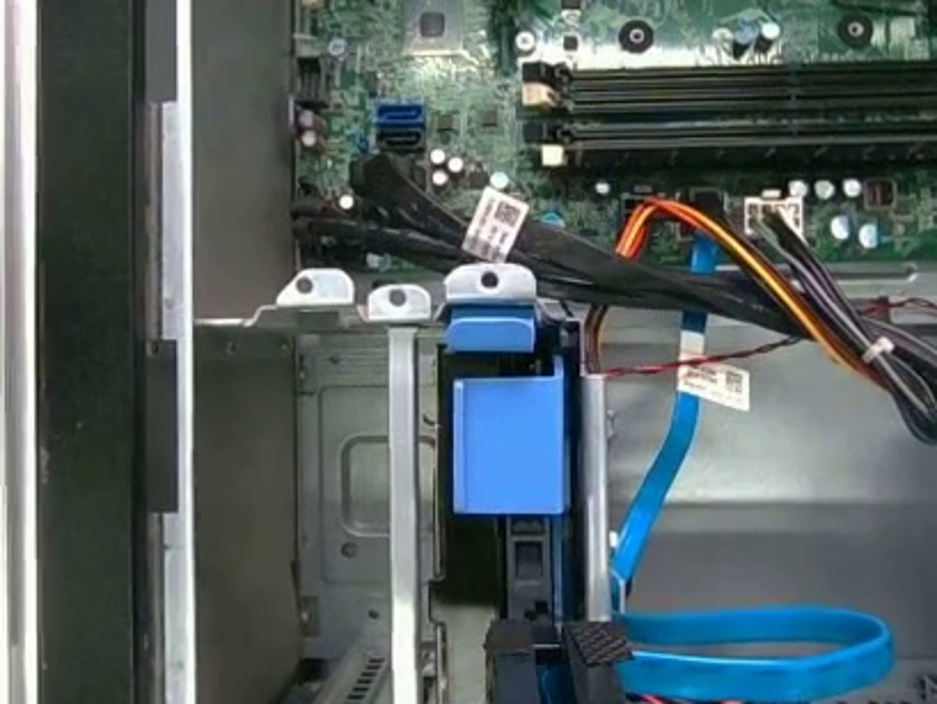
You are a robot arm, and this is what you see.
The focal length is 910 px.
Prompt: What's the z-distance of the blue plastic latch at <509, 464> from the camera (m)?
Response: about 0.174 m

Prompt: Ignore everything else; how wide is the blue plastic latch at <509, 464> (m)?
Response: about 0.021 m

